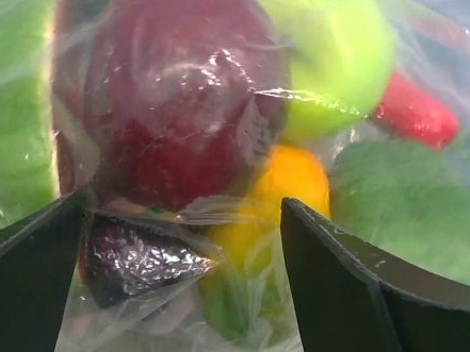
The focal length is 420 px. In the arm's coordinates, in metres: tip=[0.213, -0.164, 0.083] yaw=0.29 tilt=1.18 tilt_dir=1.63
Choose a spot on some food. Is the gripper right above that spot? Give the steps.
Food: at (178, 100)
Where the gripper would land: (181, 205)
Error right in the image ≈ -0.012 m
Error up in the image ≈ 0.031 m
Image right, in the arm's axes = (cos(yaw), sin(yaw)) = (cos(0.29), sin(0.29)) = (0.958, 0.286)
Image up, in the arm's axes = (-sin(yaw), cos(yaw)) = (-0.286, 0.958)
Move = error right · image right + error up · image up = -0.012 · (0.958, 0.286) + 0.031 · (-0.286, 0.958) = (-0.020, 0.026) m
Target = tip + move = (0.213, -0.164) + (-0.020, 0.026) = (0.193, -0.138) m
Distance to move = √((-0.020)² + 0.026²) = 0.033 m
Lined up (within 0.02 m)? 0.033 ≥ 0.02, so no
